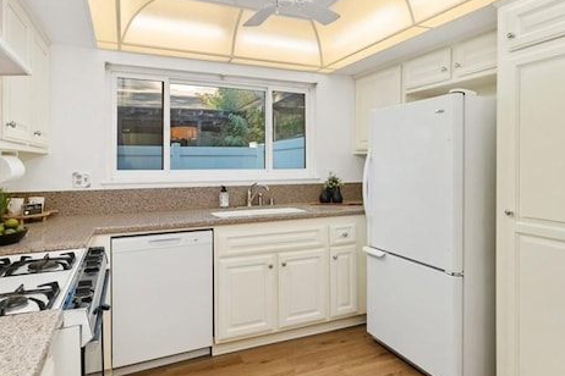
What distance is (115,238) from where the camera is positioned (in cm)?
216

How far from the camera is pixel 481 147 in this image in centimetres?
203

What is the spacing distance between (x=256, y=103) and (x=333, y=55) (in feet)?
2.64

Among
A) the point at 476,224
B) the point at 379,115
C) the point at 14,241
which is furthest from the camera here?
the point at 379,115

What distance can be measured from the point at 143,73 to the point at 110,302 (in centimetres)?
173

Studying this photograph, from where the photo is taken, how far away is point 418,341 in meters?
2.26

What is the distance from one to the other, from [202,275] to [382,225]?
1.25 m

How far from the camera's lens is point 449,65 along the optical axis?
2.47 meters

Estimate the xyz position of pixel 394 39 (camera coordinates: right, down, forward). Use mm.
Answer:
(802, -1068, 2549)

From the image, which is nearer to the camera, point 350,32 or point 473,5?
point 473,5

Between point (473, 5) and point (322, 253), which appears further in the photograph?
point (322, 253)

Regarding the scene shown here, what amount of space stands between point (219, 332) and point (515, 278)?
69.6 inches

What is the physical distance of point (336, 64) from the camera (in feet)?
10.3

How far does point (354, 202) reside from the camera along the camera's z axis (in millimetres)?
3454

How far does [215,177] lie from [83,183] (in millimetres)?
995

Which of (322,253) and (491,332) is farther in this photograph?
(322,253)

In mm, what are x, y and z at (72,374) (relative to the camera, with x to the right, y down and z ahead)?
(-611, 540, 1087)

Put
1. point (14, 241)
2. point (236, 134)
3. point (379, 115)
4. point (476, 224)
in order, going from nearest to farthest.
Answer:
point (14, 241)
point (476, 224)
point (379, 115)
point (236, 134)

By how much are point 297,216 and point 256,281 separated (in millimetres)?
534

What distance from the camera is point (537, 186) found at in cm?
175

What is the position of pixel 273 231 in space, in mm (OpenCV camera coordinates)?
(-65, 299, 2583)

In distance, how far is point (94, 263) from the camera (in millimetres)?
1655

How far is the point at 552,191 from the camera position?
1697 millimetres
